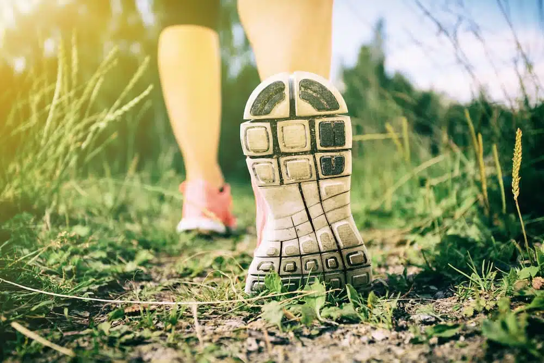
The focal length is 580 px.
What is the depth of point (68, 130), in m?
0.672
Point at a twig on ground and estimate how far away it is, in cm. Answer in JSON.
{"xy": [41, 339], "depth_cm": 42.7}
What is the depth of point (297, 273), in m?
0.507
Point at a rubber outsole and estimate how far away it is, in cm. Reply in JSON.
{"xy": [303, 184], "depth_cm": 51.3}
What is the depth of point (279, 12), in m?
0.561
